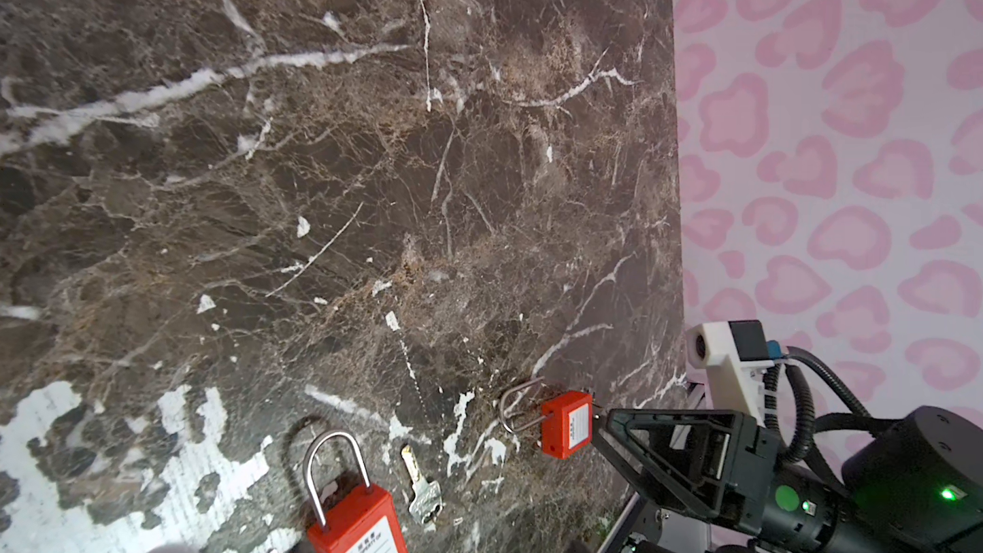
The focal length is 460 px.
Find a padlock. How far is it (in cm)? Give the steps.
Location: (355, 535)
Opposite edges: (309, 540), (394, 506)
Apparent span = sqrt((394 - 309)^2 + (540 - 506)^2) = 92 px
Actual span: about 4.2 cm
Depth = focal length * actual span / apparent span = 460 * 4.2 / 92 = 21.0 cm
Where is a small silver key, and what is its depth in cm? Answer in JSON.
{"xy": [428, 501], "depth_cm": 27.5}
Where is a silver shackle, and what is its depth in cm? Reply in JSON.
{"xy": [337, 433], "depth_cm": 21.5}
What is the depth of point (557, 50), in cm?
35.0
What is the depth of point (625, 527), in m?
0.48
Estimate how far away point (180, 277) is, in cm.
17.3
